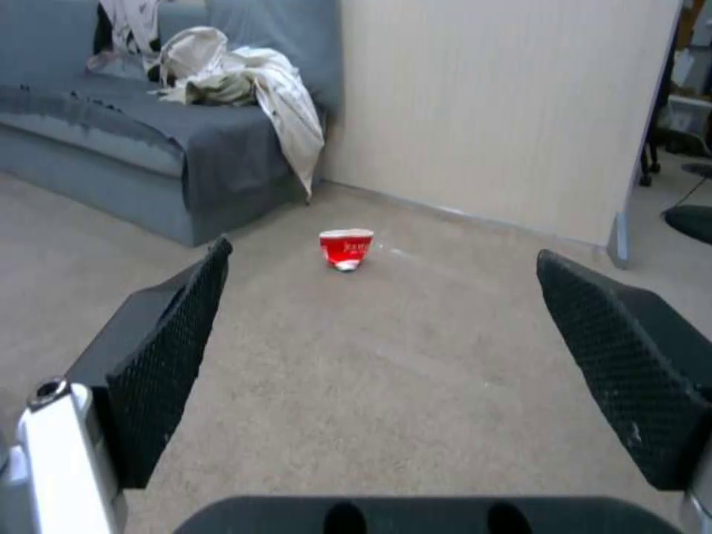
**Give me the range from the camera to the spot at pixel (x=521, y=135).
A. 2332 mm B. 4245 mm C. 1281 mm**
C

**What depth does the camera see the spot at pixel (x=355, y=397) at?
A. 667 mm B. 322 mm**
A

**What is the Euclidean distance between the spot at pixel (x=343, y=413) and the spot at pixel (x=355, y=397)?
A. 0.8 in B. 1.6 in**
B

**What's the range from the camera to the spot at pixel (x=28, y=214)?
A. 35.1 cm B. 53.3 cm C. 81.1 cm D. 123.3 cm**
D

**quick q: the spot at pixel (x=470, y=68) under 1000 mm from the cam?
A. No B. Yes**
A

